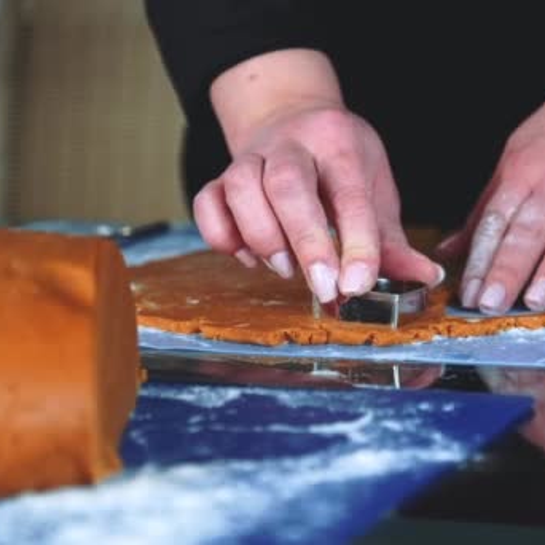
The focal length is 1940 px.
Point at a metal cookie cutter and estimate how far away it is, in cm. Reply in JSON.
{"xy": [378, 305], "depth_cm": 101.6}
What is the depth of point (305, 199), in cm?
103.5
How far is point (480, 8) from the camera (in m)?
1.410
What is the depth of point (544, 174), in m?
1.145
